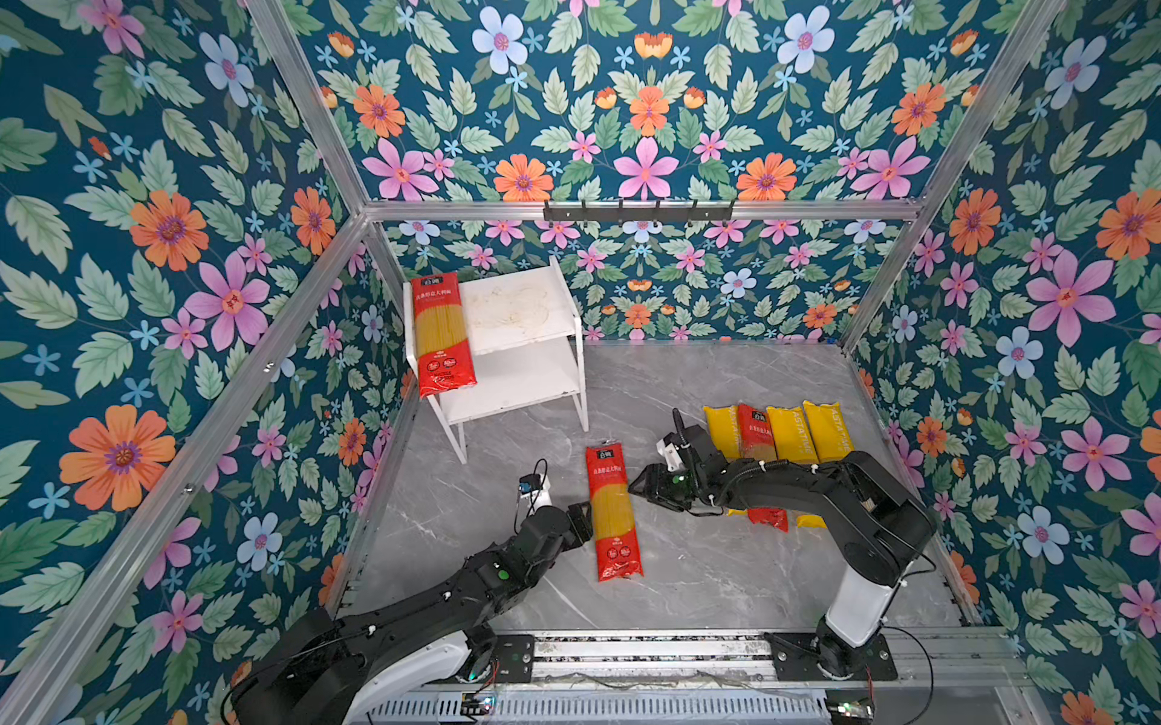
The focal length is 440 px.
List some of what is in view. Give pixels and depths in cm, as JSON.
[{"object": "red spaghetti bag right of pair", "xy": [444, 354], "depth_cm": 72.1}, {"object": "aluminium front rail", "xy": [746, 658], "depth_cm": 76.4}]
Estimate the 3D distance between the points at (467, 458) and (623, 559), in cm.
42.3
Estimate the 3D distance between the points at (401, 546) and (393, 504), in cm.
9.8
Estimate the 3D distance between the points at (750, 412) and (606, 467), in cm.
36.3
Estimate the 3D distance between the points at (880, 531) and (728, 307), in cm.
78.1
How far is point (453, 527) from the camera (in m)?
0.915
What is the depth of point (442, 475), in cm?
98.8
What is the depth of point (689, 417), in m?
1.077
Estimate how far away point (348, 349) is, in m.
0.952
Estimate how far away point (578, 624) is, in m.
0.800
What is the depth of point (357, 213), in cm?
93.5
